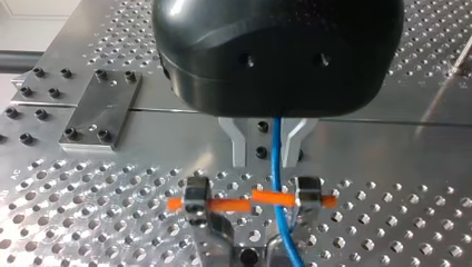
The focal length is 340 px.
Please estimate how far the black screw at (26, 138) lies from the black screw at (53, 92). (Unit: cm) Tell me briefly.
Close to 6 centimetres.
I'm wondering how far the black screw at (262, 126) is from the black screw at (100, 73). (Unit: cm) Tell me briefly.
Just about 18 centimetres.
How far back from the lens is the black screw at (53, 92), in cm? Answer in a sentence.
I'd estimate 34 centimetres.
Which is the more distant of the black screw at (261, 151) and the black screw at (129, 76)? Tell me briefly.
The black screw at (129, 76), I'd say.
